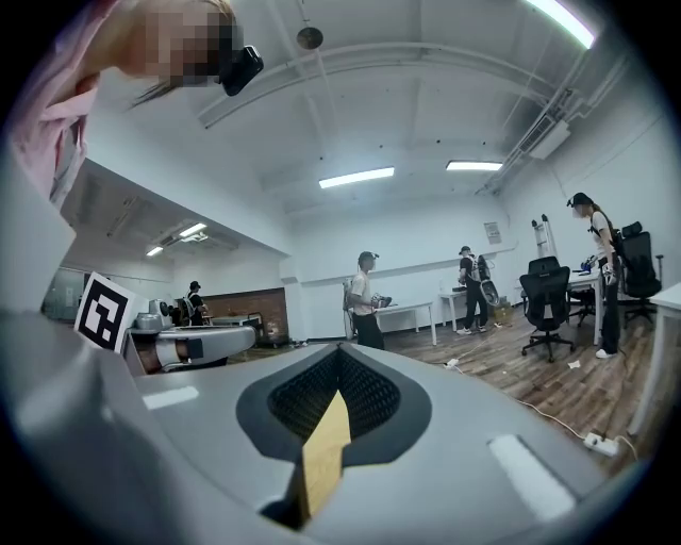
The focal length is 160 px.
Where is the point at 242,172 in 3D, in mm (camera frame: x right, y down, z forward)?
(-1724, -1668, 2276)

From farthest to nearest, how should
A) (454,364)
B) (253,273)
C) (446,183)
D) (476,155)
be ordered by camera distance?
1. (253,273)
2. (446,183)
3. (476,155)
4. (454,364)

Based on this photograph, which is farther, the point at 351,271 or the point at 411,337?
the point at 351,271

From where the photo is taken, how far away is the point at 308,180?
2993 millimetres

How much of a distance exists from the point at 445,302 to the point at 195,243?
7062 millimetres

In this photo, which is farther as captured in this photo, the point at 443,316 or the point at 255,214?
the point at 443,316

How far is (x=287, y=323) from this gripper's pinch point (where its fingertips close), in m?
3.992

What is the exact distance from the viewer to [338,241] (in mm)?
3773

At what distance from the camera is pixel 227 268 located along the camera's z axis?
416.8 centimetres

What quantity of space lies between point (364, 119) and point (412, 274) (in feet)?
10.130

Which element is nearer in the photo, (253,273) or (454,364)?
(454,364)

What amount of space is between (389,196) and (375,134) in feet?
5.353

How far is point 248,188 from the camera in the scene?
2470mm

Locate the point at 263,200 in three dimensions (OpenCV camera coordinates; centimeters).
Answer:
(-156.9, -137.6, 288.8)

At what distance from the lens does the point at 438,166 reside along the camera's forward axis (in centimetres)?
279.3

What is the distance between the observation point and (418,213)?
11.626ft

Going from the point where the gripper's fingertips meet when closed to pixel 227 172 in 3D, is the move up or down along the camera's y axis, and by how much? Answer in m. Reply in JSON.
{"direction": "up", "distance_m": 1.553}

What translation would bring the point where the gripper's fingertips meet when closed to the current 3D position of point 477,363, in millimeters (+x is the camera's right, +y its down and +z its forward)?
(1637, 1081, 1329)

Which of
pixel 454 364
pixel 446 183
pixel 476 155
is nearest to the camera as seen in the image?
pixel 454 364

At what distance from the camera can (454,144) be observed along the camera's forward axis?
2210 mm

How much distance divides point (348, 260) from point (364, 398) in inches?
142.58

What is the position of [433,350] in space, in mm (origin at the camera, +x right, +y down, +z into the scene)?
(1424, 1264, 2154)

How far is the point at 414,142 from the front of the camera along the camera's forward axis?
7.434ft

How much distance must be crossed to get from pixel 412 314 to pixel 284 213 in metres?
3.774

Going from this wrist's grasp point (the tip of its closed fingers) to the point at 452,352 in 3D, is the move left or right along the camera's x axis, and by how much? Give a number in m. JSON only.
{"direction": "right", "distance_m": 1.604}

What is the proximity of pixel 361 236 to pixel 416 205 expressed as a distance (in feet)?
5.191

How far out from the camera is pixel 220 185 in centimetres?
186.7
